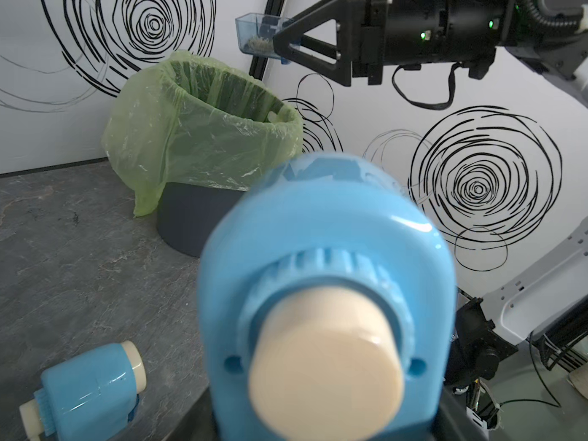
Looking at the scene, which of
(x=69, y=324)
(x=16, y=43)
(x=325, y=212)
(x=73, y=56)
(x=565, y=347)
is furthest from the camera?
(x=565, y=347)

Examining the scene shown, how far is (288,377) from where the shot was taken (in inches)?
2.09

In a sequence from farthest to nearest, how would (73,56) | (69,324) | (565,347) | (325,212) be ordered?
(565,347), (73,56), (69,324), (325,212)

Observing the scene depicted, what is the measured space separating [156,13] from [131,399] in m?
0.608

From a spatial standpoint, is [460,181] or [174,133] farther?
[460,181]

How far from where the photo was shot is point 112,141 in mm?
395

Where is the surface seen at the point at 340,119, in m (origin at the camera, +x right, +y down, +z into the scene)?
(0.130, -0.257, 0.765)

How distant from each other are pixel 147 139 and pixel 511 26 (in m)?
0.406

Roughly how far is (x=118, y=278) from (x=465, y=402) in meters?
0.460

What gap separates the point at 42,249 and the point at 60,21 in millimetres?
325

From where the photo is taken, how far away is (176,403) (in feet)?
1.097

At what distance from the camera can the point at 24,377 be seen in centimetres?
31.2

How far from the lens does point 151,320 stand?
396mm

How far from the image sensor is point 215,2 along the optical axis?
2.109ft

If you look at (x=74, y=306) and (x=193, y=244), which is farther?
(x=193, y=244)

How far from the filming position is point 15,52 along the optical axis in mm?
452

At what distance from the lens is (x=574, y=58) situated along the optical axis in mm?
219

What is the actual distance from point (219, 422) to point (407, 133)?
2.379 ft

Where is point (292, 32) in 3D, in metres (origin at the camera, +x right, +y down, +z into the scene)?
(0.000, -0.163, 0.264)

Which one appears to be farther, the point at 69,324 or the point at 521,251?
the point at 521,251

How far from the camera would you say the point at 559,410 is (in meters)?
0.524

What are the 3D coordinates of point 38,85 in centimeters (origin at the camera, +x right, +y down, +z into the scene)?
(-40.1, -20.1, 49.4)

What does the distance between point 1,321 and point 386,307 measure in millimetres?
449
